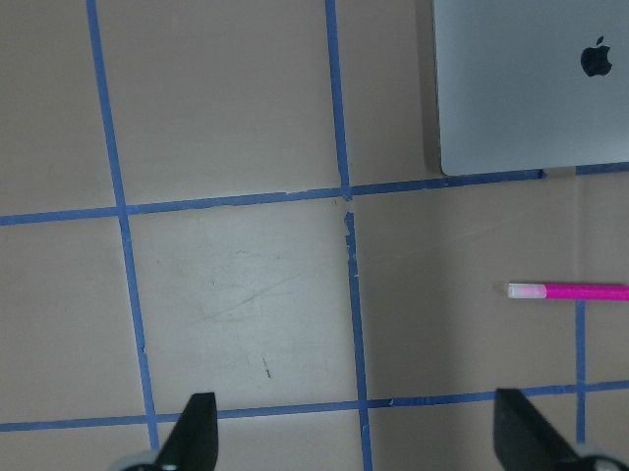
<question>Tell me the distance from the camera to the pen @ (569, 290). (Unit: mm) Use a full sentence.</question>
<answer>The range from the camera to the pen @ (569, 290) is 480mm.</answer>
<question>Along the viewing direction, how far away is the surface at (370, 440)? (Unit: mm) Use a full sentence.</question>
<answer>From where the picture was taken, the surface at (370, 440) is about 519mm away.</answer>
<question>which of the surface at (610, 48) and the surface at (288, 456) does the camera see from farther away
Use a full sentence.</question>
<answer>In this photo, of the surface at (610, 48) and the surface at (288, 456), the more distant one is the surface at (288, 456).</answer>
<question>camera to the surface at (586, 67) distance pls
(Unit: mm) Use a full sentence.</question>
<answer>Looking through the camera, the surface at (586, 67) is about 449mm away.</answer>
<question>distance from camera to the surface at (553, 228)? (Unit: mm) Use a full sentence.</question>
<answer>The surface at (553, 228) lies at roughly 481mm from the camera.</answer>
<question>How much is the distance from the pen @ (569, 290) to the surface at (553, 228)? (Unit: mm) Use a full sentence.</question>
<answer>As the crow flies, the pen @ (569, 290) to the surface at (553, 228) is 68mm.</answer>
